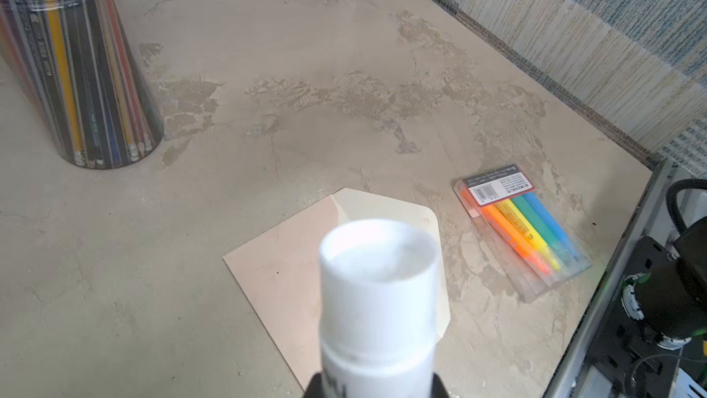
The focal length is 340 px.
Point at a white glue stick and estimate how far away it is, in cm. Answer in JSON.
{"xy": [397, 379], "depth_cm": 6.3}
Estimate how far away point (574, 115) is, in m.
0.544
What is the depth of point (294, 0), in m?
0.520
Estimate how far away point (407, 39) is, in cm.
53.9
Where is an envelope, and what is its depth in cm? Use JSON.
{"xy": [274, 266], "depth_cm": 28.5}
